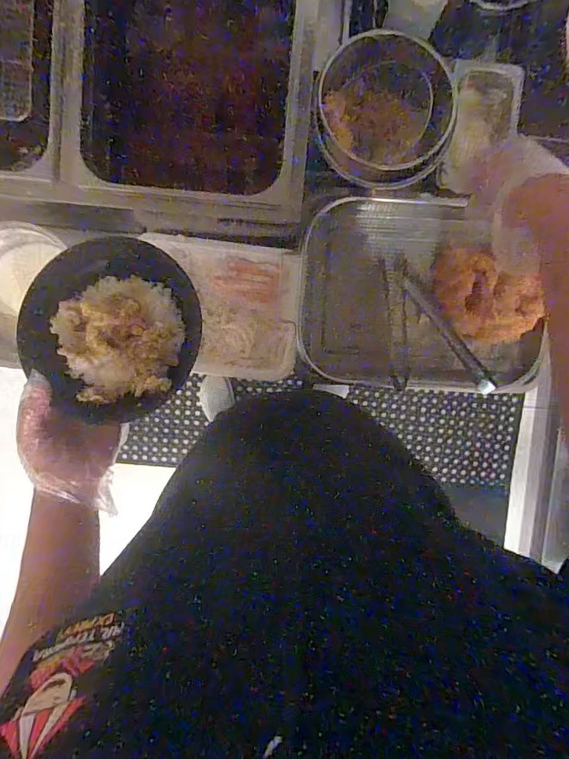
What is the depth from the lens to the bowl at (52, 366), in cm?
46.0
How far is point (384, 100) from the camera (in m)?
0.553
